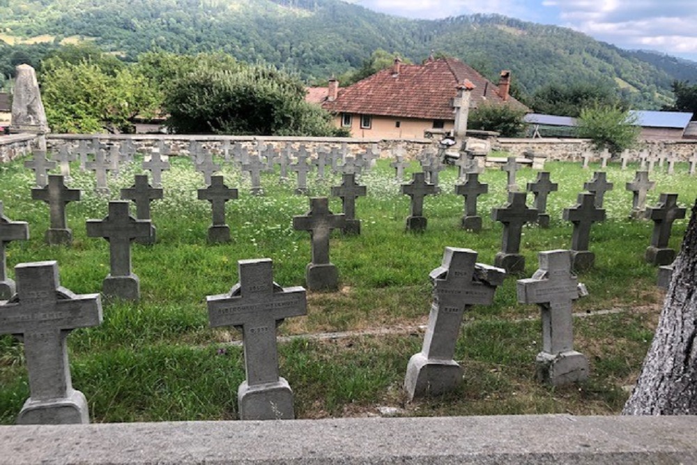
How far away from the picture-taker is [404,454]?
1610 mm

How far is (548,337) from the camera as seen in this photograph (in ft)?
13.4

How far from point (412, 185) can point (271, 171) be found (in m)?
6.44

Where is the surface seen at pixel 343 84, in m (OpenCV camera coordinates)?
(-0.49, -16.20, 60.03)

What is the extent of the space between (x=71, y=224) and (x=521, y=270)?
645 centimetres

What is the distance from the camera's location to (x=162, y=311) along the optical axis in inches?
192

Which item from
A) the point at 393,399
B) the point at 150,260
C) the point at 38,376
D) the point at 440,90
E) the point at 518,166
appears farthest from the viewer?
the point at 440,90

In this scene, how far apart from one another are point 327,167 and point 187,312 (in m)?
12.6

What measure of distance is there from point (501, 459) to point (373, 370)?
2.52 metres

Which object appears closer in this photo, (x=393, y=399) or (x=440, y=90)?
(x=393, y=399)

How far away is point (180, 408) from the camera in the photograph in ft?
11.2

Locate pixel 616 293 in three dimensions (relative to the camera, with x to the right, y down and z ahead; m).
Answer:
(2.96, 0.68, 6.07)

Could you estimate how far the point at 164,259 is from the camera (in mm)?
6539

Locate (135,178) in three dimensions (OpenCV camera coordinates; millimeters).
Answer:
(-2881, -736, 7441)

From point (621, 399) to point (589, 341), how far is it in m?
0.99

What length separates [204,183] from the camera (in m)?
12.6

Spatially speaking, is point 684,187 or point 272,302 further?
point 684,187

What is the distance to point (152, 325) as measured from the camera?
4.66 metres

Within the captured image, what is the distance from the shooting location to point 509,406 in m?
3.58

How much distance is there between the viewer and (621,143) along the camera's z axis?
963 inches

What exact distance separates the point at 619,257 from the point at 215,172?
874 centimetres

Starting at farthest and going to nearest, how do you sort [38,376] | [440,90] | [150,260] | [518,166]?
1. [440,90]
2. [518,166]
3. [150,260]
4. [38,376]

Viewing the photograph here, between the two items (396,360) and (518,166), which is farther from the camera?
(518,166)
